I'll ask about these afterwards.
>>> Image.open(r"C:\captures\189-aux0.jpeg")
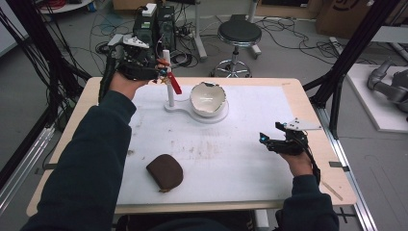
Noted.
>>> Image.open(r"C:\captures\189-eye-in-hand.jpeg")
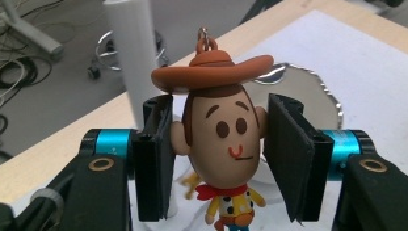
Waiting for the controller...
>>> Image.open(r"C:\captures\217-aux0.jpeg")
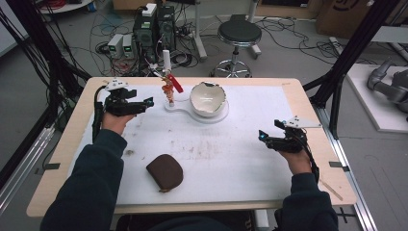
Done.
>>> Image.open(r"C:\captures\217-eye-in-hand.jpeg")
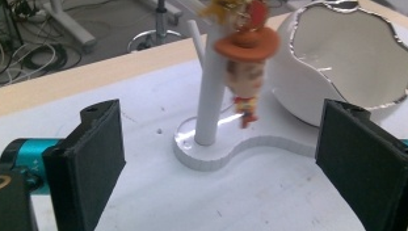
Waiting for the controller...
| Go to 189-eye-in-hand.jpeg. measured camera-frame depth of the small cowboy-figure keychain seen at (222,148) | 3.7 inches |
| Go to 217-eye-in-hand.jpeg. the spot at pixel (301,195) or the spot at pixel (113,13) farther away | the spot at pixel (113,13) |
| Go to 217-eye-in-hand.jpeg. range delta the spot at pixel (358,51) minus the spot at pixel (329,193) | 2.0 inches |
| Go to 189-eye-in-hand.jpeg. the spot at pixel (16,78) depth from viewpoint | 51.4 inches |
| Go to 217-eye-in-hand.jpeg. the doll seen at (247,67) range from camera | 7.5 inches |
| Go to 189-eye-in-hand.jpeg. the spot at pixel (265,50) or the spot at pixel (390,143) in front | the spot at pixel (390,143) |
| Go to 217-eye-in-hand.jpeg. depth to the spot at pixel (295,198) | 9.9 inches |
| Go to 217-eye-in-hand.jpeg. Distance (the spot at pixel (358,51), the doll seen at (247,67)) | 7.4 inches |
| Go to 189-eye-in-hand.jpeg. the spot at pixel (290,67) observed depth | 12.6 inches |
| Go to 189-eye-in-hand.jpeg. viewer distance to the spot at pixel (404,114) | 16.5 inches |
